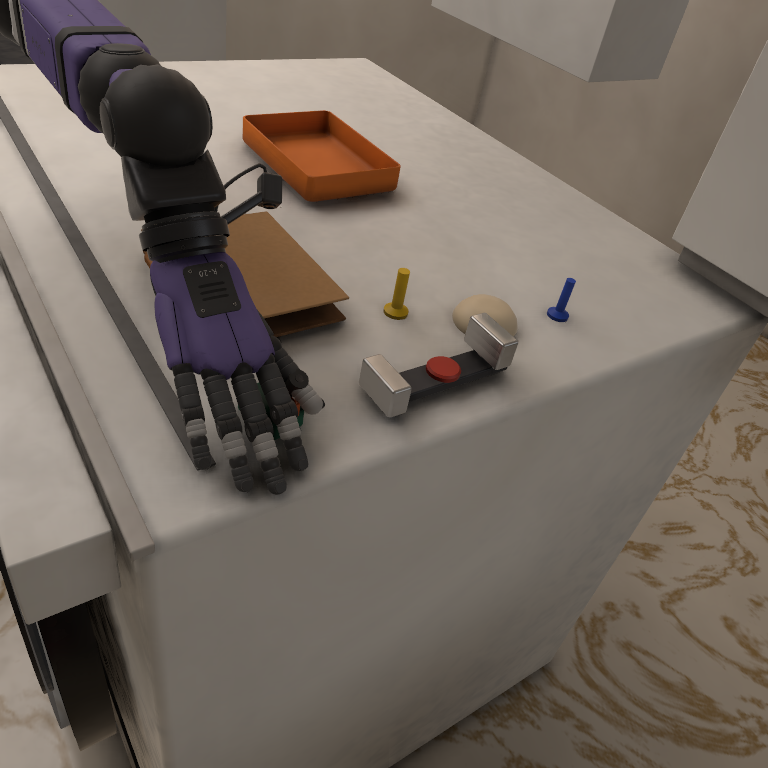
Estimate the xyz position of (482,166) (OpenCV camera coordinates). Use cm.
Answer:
(15.1, -33.3, 103.6)

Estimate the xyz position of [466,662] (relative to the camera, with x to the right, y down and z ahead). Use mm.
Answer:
(126, 427, 1037)

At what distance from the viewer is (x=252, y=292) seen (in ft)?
2.061

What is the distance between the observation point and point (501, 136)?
3.371 m

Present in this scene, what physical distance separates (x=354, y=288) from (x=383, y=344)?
97mm

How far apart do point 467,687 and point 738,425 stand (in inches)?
55.50

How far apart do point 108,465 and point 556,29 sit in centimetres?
148.1

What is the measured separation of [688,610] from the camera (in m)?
1.546

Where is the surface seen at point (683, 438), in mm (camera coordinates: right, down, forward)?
(415, 76, 939)

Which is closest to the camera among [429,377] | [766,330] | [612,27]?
[429,377]

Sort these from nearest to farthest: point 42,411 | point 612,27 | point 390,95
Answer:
1. point 42,411
2. point 390,95
3. point 612,27

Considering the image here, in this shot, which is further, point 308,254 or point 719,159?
point 719,159

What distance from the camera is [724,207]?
0.792 meters

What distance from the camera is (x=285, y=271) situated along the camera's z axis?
66.4cm

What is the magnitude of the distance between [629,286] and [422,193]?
30.3 cm

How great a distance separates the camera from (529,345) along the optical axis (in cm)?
69.2

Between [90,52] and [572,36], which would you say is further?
[572,36]

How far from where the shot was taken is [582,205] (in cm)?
98.4

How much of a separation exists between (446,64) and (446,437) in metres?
3.044

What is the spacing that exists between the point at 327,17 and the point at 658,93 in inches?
52.88

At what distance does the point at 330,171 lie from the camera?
91.7cm

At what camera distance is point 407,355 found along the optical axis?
2.124 feet

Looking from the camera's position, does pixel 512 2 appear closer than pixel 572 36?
No
